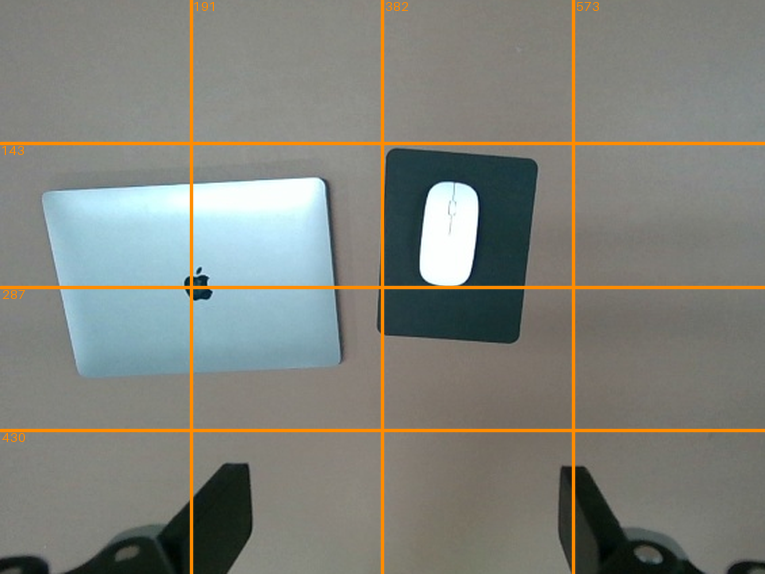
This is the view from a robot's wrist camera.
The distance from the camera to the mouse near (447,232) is 22.0 inches.
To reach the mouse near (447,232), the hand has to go right.
